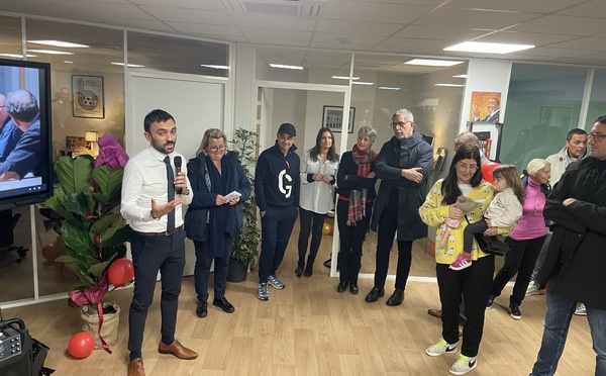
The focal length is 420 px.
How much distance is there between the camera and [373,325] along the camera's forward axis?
12.6 feet

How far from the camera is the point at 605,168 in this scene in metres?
2.43

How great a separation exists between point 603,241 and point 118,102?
3977mm

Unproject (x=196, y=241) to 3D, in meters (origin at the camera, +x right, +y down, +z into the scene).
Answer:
(-0.92, 0.46, 3.67)

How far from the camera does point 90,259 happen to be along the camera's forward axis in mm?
3113

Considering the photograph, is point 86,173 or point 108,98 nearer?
point 86,173

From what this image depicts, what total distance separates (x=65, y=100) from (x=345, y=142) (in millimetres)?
2788

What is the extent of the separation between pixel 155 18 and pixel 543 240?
404cm

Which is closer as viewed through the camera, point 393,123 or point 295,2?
point 295,2

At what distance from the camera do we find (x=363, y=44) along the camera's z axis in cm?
421

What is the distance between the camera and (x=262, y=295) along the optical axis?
4184 mm

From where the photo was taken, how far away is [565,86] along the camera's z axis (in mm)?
5043

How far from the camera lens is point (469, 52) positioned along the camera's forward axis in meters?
4.29

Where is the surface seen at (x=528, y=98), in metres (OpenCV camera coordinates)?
(2.69, -1.07, 5.06)

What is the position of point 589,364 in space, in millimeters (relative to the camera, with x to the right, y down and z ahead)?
(2295, 1413, 3400)

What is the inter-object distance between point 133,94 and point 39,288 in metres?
2.00

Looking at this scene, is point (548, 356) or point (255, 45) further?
point (255, 45)

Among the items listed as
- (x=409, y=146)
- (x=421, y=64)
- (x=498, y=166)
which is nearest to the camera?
(x=498, y=166)

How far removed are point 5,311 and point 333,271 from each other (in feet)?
10.5

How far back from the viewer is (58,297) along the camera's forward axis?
396 cm

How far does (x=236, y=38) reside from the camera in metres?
4.29

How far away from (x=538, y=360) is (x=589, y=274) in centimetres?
82

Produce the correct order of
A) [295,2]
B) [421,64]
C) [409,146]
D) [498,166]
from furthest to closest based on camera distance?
[421,64] > [409,146] > [498,166] > [295,2]
